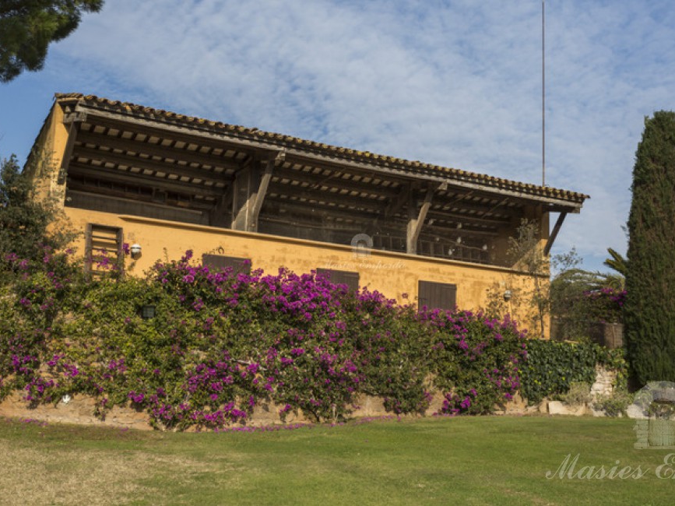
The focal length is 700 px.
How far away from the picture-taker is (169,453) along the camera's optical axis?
1021 centimetres

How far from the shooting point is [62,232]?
1398 cm

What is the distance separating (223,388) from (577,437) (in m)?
6.52

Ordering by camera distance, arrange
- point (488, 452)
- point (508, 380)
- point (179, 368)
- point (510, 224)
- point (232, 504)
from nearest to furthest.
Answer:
point (232, 504)
point (488, 452)
point (179, 368)
point (508, 380)
point (510, 224)

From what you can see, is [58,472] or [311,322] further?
[311,322]

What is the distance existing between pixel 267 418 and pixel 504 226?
10534 millimetres

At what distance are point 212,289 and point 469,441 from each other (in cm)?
584

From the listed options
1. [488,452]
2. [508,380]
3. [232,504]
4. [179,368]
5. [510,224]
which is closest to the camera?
[232,504]

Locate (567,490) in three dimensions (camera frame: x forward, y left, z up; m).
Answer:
(7.87, -2.61, -2.70)

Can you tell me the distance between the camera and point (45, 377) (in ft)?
41.1

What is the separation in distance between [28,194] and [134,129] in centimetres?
266

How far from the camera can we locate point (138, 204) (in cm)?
1792

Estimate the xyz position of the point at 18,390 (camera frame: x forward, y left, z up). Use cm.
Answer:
(1235, 552, -238)

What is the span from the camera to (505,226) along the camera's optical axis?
69.5ft

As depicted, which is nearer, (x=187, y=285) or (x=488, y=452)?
(x=488, y=452)

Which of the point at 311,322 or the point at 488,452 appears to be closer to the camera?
the point at 488,452

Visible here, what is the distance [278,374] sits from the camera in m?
14.2

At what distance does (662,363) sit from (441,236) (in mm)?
7136

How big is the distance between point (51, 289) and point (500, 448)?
826 centimetres

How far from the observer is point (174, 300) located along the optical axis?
13.7m

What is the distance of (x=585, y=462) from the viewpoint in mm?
9435

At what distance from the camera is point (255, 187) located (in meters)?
17.0

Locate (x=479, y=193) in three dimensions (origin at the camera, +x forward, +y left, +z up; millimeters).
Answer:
(19133, -3896, 1637)
